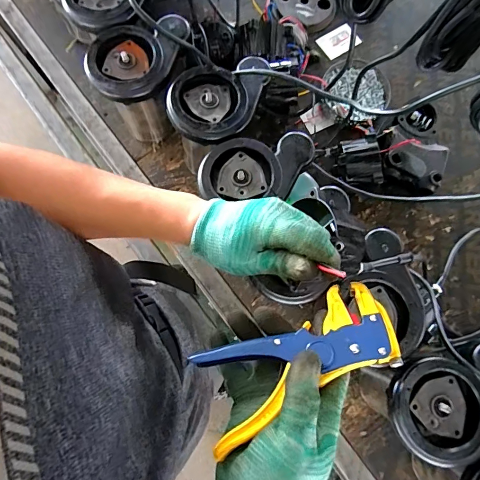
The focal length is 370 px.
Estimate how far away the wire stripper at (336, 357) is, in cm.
30.5
